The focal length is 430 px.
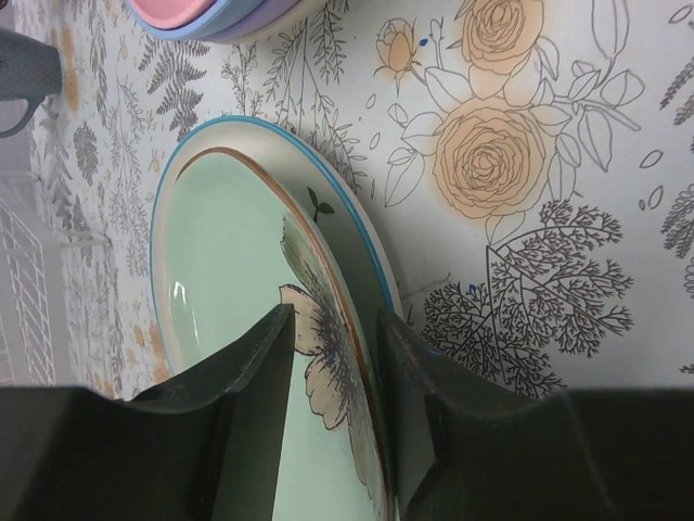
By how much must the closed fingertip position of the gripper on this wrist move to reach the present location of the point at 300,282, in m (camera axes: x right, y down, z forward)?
(-0.016, -0.010, 0.044)

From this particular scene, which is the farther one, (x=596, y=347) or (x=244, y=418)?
(x=596, y=347)

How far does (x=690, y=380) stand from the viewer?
114 mm

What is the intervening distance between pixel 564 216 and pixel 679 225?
0.092 feet

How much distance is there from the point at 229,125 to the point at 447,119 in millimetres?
104

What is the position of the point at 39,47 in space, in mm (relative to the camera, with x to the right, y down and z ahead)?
(-277, -201, 390)

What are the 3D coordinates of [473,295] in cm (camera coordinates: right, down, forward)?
(4.9, 1.1, 15.4)

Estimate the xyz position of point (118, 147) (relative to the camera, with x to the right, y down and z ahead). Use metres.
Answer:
(-0.178, -0.095, 0.343)

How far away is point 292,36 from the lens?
0.192 m

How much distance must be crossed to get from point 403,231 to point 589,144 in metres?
0.070

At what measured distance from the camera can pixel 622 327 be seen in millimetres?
123

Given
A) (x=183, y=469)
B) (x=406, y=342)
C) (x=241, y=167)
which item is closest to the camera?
(x=183, y=469)

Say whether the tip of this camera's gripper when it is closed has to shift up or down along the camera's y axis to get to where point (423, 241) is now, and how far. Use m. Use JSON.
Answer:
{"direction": "up", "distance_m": 0.027}

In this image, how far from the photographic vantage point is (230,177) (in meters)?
0.200

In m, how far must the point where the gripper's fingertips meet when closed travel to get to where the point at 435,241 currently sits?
0.048

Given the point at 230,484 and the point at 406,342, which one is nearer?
the point at 230,484

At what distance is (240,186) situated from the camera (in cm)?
20.0

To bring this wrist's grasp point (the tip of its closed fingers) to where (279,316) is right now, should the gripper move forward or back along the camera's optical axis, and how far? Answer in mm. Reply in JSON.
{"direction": "back", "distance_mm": 19}

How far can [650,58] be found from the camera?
0.108 metres

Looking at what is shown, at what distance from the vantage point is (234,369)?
0.292ft

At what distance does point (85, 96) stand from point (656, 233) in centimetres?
43.0

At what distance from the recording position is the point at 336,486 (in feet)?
0.642

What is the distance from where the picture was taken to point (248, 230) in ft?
0.696

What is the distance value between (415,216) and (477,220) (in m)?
0.025

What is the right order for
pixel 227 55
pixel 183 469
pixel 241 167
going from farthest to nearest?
pixel 227 55 → pixel 241 167 → pixel 183 469

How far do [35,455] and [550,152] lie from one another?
139 mm

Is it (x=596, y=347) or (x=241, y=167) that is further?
(x=241, y=167)
